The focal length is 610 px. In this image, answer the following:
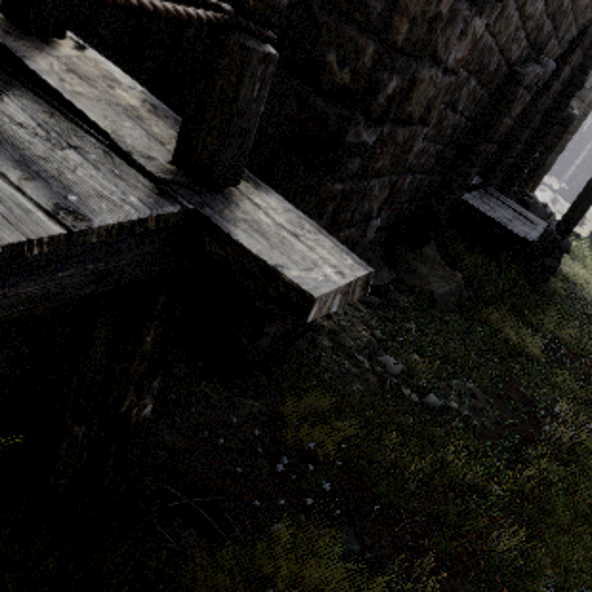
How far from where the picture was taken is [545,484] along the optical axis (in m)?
5.29

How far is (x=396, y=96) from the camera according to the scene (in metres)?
4.01

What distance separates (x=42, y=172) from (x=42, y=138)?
0.26 meters

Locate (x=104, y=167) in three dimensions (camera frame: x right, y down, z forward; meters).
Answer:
(-0.67, -0.46, 2.35)

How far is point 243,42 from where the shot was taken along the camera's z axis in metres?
2.27

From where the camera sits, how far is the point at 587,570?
4387mm

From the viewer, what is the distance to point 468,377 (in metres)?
6.75

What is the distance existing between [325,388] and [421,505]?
1.32 meters

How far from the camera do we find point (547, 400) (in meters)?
7.22

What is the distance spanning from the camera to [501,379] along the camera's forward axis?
7.12 meters

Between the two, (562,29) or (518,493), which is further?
(562,29)

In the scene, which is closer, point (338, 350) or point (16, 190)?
point (16, 190)

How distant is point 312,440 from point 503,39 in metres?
5.27

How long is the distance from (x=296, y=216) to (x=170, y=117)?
75 centimetres

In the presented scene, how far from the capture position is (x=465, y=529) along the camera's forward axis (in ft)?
13.9

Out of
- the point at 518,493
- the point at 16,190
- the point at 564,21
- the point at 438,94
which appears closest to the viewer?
the point at 16,190

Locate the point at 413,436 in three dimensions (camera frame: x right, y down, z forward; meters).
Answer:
(1.01, 1.19, 5.00)

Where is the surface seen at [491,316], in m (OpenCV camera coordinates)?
(2.81, 0.29, 8.37)

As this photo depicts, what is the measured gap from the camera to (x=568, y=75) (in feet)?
49.4

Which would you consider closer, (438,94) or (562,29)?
(438,94)

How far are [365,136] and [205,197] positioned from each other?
181cm

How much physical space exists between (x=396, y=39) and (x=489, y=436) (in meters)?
3.86

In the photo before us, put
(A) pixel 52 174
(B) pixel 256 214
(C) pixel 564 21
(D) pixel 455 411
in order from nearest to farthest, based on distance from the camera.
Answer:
(A) pixel 52 174 < (B) pixel 256 214 < (D) pixel 455 411 < (C) pixel 564 21
